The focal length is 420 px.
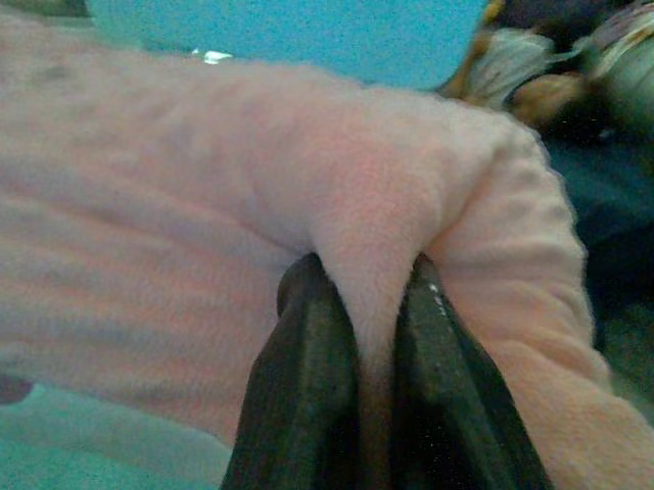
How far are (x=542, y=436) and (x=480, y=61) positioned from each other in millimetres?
1101

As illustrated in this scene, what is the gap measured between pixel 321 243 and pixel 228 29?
0.323 m

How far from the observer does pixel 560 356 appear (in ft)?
0.326

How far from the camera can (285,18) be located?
316mm

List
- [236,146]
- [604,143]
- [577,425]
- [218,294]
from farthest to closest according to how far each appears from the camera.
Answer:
1. [604,143]
2. [236,146]
3. [218,294]
4. [577,425]

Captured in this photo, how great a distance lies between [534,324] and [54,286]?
0.117 meters

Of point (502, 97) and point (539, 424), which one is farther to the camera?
point (502, 97)

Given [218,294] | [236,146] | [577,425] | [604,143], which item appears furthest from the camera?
[604,143]

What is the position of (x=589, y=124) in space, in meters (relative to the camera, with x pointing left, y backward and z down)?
(-0.574, -0.893, -0.258)

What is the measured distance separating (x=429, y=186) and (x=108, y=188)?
0.089 m

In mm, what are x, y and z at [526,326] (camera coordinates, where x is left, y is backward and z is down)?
(-51, -104, 21)

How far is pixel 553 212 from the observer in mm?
135

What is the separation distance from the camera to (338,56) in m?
0.315

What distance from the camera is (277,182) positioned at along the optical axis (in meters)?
0.099

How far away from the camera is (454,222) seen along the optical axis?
0.110 m

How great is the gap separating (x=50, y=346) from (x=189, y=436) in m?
0.036

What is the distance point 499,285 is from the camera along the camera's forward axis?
111 millimetres

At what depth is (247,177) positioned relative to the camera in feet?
0.357

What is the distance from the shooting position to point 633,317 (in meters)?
0.817

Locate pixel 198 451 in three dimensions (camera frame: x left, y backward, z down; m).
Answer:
(0.025, -0.082, 0.042)

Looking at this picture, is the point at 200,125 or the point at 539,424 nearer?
the point at 539,424

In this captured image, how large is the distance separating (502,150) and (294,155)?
0.080 metres

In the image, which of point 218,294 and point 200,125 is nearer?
point 218,294
